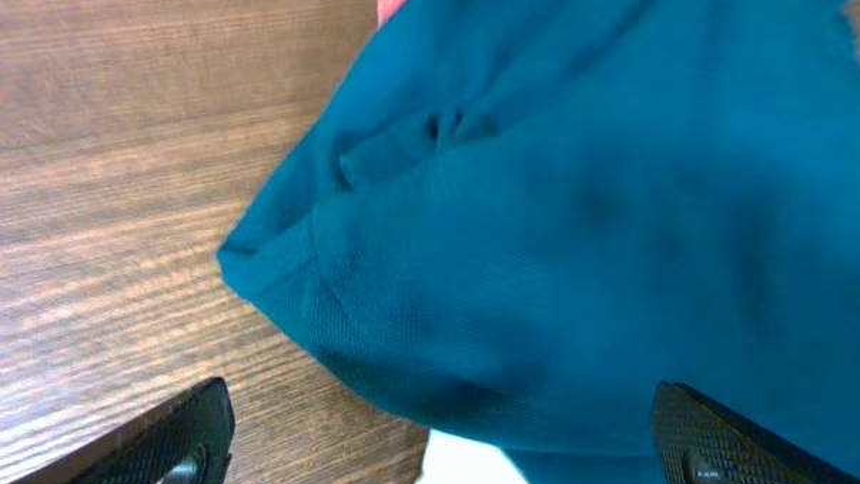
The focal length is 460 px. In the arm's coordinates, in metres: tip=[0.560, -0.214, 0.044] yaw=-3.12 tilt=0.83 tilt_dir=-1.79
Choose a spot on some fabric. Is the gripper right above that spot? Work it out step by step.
Fabric: pixel (578, 213)
Spot straight below the gripper: (411, 406)
Offset right in the picture ≈ 0.055 m
Offset up in the picture ≈ 0.065 m
Picture right, in the arm's axes = (cos(yaw), sin(yaw)) = (cos(-3.12), sin(-3.12)) = (-1.000, -0.022)
Picture up, in the arm's axes = (-sin(yaw), cos(yaw)) = (0.022, -1.000)
Move = offset right × picture right + offset up × picture up = 0.055 × (-1.000, -0.022) + 0.065 × (0.022, -1.000) = (-0.054, -0.066) m
New position = tip + move = (0.560, -0.214) + (-0.054, -0.066) = (0.506, -0.280) m
Length of the move = √((-0.054)² + (-0.066)²) = 0.085 m
Lined up (within 0.02 m)? 0.085 ≥ 0.02, so no
